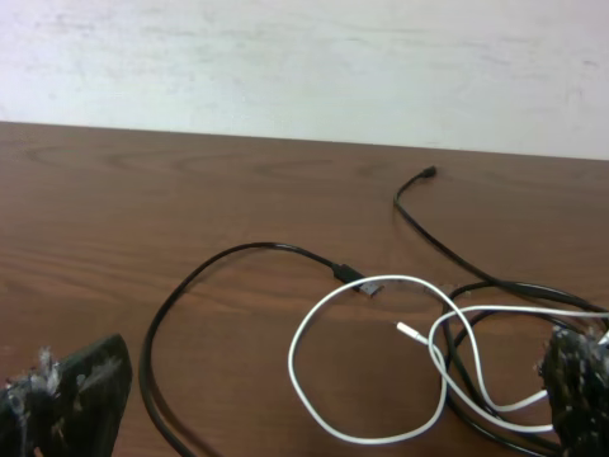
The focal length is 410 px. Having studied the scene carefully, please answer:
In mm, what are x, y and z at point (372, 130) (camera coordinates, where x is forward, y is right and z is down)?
(589, 98, -142)

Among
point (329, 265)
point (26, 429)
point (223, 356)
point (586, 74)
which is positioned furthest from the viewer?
point (586, 74)

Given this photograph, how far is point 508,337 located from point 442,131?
352 mm

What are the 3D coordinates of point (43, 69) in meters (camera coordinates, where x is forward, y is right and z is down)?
(0.610, -0.375, -0.230)

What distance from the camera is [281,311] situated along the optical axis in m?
0.330

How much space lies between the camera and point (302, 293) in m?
0.346

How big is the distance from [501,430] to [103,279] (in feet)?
1.068

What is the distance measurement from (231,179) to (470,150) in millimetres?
342

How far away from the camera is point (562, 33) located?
485 mm

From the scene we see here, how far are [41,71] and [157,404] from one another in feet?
1.848

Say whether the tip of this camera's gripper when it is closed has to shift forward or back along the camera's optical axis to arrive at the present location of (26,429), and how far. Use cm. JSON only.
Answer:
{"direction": "back", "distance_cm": 2.5}

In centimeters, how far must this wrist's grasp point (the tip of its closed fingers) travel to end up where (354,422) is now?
18.0

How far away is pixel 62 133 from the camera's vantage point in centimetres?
63.4

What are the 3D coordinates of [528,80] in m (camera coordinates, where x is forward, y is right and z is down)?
(0.521, 0.295, -0.195)

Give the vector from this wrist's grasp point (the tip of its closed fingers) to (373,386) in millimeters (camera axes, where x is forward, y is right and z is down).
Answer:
(177, 41, 71)

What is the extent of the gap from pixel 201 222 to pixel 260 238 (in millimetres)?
69

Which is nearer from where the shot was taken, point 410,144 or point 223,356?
point 223,356

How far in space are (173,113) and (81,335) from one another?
15.63 inches

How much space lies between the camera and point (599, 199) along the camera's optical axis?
472 millimetres

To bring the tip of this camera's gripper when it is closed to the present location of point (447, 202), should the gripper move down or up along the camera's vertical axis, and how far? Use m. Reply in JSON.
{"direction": "up", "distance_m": 0.065}

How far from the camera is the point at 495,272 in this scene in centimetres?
36.5

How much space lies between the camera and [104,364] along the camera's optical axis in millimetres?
91

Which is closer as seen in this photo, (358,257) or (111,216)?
(358,257)

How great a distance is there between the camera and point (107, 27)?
1.850 ft

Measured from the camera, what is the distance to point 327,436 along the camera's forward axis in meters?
0.245

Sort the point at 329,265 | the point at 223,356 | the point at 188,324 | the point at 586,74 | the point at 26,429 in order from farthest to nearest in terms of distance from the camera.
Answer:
the point at 586,74 > the point at 329,265 > the point at 188,324 > the point at 223,356 > the point at 26,429

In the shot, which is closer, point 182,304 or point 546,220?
point 182,304
